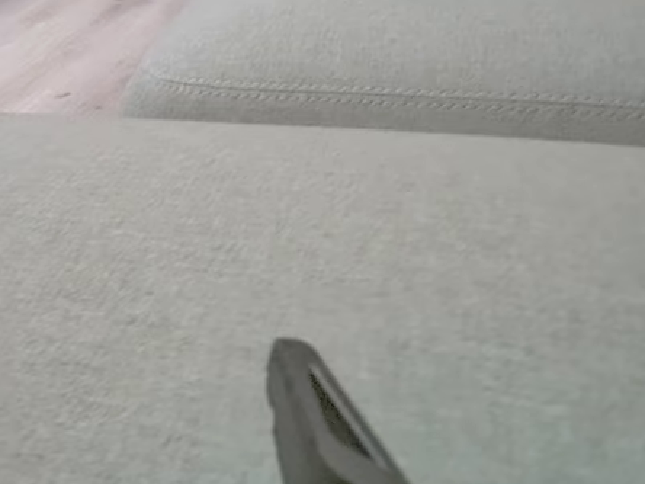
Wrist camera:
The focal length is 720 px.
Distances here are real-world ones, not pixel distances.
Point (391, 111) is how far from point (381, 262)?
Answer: 10.9 in.
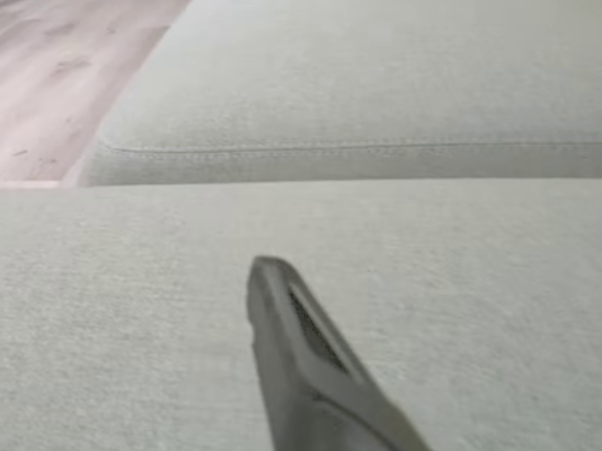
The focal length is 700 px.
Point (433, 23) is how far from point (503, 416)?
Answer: 21.4 in.
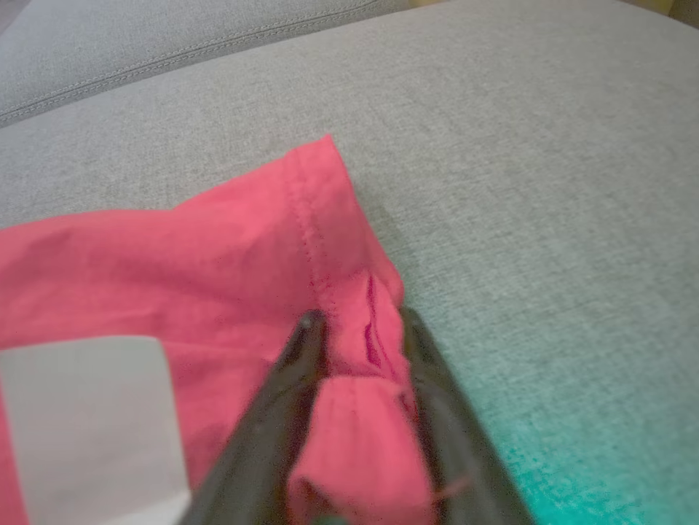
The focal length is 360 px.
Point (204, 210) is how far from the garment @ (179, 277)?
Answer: 0.9 in.
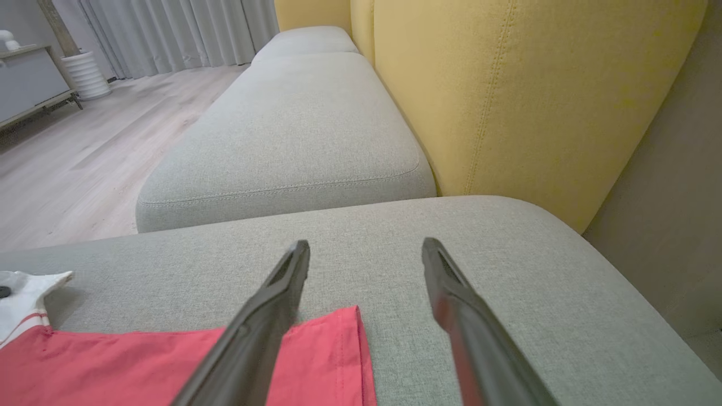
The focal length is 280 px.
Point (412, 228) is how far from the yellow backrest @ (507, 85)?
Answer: 9.2 in.
